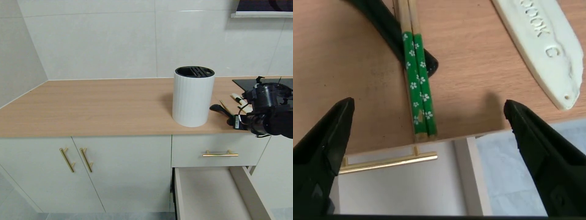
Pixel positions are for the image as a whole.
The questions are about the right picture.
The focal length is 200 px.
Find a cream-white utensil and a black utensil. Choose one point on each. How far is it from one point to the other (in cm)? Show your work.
Cream-white utensil: pixel (544, 49), depth ≈ 14.7 cm
Black utensil: pixel (392, 30), depth ≈ 14.6 cm
Difference in the image plane ≈ 11.4 cm
Depth difference = 14.7 - 14.6 = 0.1 cm
Distance = sqrt(difference in the image plane^2 + depth difference^2) = sqrt(11.4^2 + 0.1^2) = 11.4 cm
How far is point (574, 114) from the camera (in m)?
0.140
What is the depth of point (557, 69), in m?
0.143
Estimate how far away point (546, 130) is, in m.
0.094
